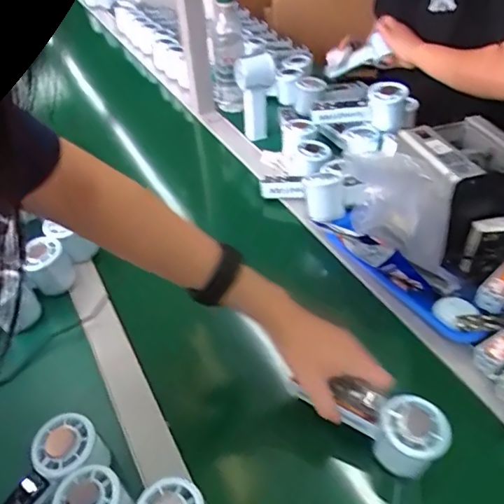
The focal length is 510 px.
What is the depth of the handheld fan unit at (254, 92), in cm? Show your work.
Opposite edges: (250, 55), (265, 139)
Physical size ≈ 15.1 cm
Size in the image = sqrt((265 - 250)^2 + (139 - 55)^2) = 85 px
Distance from the camera = focal length * physical size / size in the image = 510 * 15.1 / 85 = 90.6 cm
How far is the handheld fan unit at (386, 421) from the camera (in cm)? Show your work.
Opposite edges: (337, 378), (425, 471)
Physical size ≈ 12.6 cm
Size in the image = sqrt((425 - 337)^2 + (471 - 378)^2) = 128 px
Distance from the camera = focal length * physical size / size in the image = 510 * 12.6 / 128 = 50.2 cm
